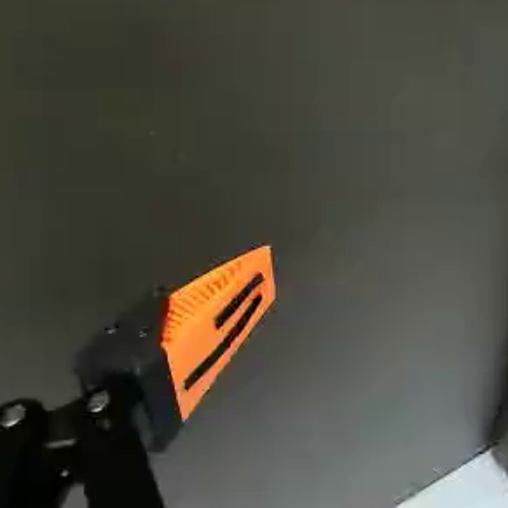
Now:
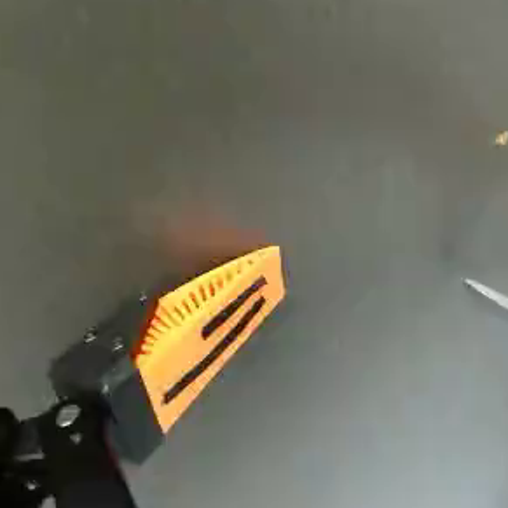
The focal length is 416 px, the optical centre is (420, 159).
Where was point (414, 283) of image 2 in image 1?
[391, 0]
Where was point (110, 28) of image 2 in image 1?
out of view
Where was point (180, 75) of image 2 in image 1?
out of view
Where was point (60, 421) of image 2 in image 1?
on the gripper
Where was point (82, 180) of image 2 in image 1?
out of view
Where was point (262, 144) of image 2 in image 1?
out of view
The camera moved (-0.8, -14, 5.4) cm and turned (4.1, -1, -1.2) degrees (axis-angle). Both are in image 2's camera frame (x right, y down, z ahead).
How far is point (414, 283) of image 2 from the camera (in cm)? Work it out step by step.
Same point in image 1: (391, 0)
Lens distortion: small
Corrected for the turn = (391, 0) rotated by (-4.1, 1, 1.2) degrees = (402, 33)
Shift in y = 33 − 283 = -250 px
Pixels from centre = 33 − 159 = -126 px
Depth = (focal length × move down − pixels from centre × move ahead) ÷ shift = (416 × (-14) − (-126) × 5.4) ÷ (-250) = (-5824 − (-680.4)) ÷ (-250) = -5143.6 ÷ (-250) = 20.6 cm
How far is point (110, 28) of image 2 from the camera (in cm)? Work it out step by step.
Same point in image 1: out of view, so can't triangulate
Depth ≈ 10.6 cm
